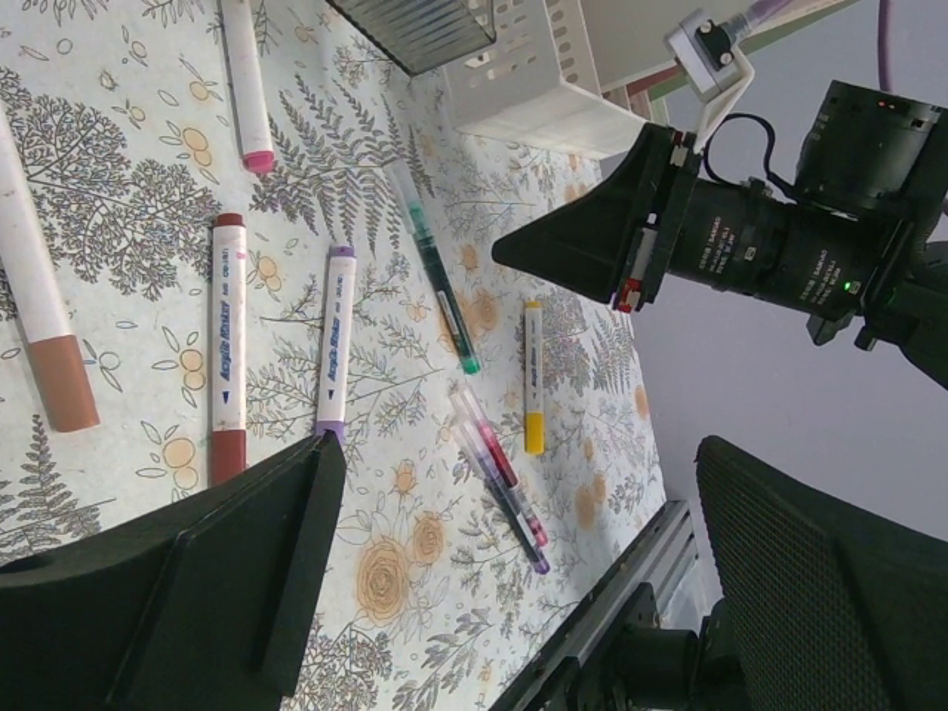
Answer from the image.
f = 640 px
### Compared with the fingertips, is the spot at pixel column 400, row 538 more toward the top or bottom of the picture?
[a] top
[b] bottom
[b]

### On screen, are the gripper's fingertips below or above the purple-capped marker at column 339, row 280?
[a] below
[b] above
[a]

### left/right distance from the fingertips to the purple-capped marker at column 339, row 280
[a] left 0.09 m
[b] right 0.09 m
[a]

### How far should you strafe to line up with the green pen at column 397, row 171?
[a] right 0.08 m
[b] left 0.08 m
[b]

